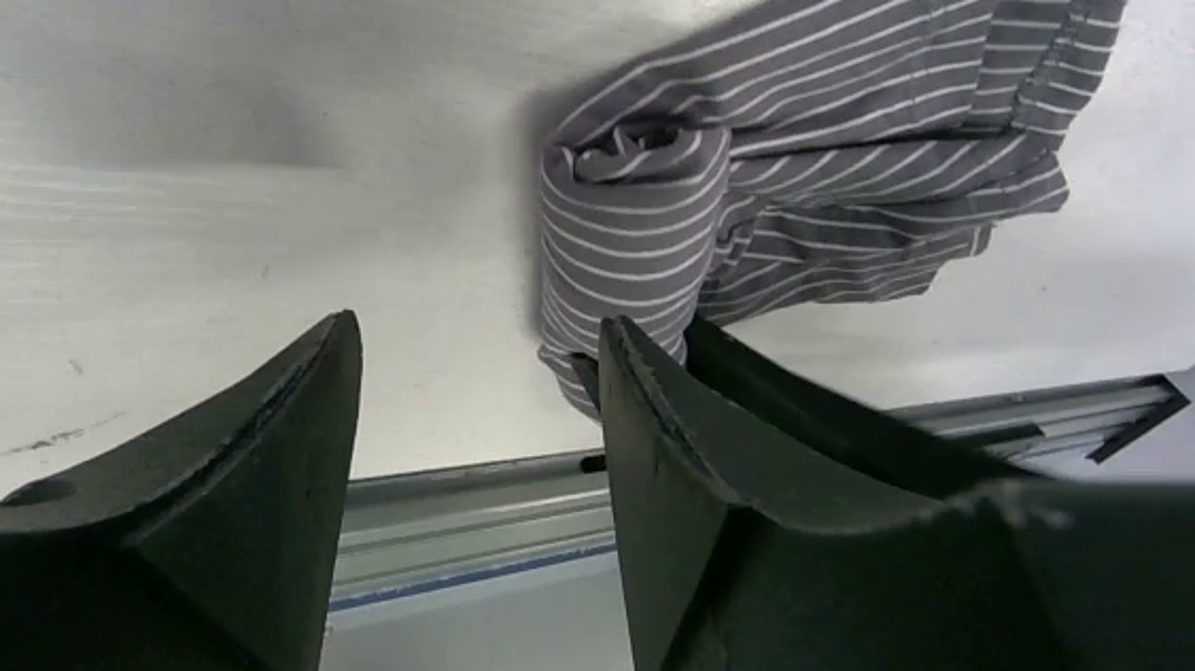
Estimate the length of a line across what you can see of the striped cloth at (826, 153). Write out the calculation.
Physical span ~ 16.1 cm
Edge pixels: (542, 289), (1121, 14)
Apparent span = sqrt((1121 - 542)**2 + (289 - 14)**2) = 641 px
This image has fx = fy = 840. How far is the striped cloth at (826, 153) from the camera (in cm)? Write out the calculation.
Depth = focal length * physical span / apparent span = 840 * 16.1 / 641 = 21.1 cm
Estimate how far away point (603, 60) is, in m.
0.179
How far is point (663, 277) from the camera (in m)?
0.191
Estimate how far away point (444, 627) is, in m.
0.419
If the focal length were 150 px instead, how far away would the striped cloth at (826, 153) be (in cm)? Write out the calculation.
Depth = focal length * physical span / apparent span = 150 * 16.1 / 641 = 3.8 cm
